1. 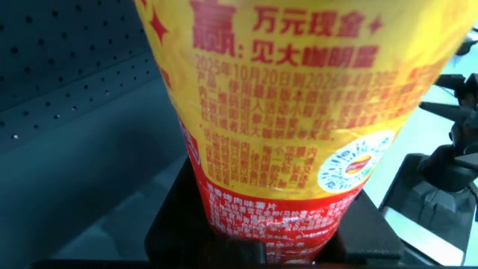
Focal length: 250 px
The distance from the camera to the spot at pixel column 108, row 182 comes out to 305 mm.
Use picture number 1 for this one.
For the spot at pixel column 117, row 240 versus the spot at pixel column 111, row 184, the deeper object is the spot at pixel column 111, row 184.
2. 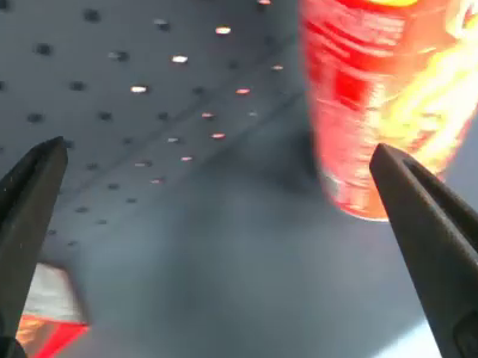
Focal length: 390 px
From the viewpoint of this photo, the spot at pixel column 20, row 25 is 138 mm away.
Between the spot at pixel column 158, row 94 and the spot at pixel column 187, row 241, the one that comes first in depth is the spot at pixel column 158, row 94.
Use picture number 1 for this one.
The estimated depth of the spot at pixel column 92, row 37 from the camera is 297 mm.
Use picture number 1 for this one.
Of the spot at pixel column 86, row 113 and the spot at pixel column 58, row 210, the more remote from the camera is the spot at pixel column 86, row 113.
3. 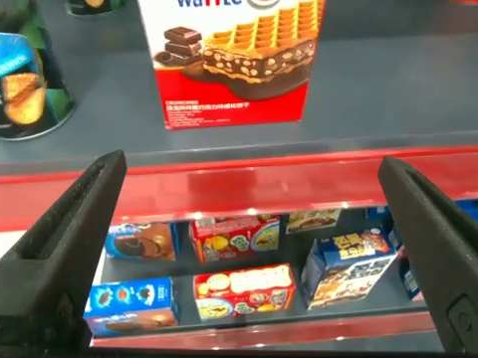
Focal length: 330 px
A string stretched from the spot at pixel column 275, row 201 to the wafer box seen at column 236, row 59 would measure 95 mm.
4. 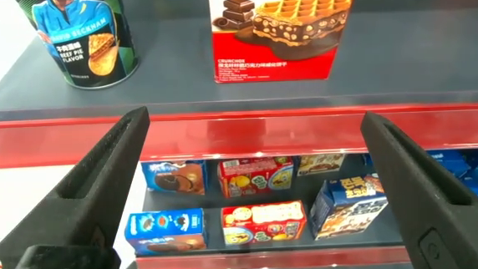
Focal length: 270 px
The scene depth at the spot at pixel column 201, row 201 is 561 mm.
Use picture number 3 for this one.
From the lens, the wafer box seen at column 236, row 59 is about 187 mm away.
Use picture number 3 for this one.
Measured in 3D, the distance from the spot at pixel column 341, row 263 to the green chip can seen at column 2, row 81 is 389 mm.
